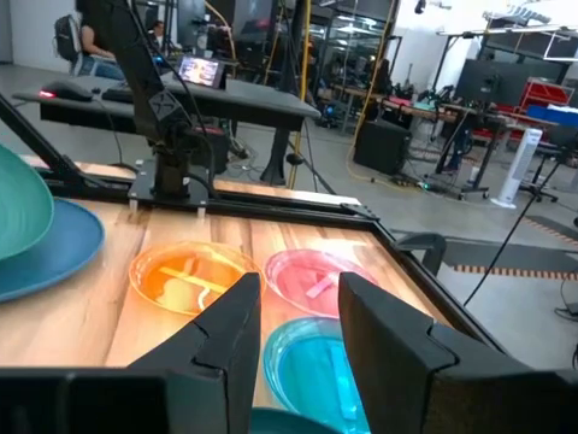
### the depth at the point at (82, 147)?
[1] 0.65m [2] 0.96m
2

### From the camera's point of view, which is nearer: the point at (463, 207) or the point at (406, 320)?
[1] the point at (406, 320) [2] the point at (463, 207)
1

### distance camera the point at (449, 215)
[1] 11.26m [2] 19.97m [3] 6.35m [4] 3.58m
4

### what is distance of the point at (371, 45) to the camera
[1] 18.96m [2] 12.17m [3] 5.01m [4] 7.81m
3

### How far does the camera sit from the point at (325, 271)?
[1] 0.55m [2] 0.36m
1

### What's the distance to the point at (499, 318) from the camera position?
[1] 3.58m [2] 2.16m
2

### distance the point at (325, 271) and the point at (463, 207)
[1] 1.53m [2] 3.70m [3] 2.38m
2

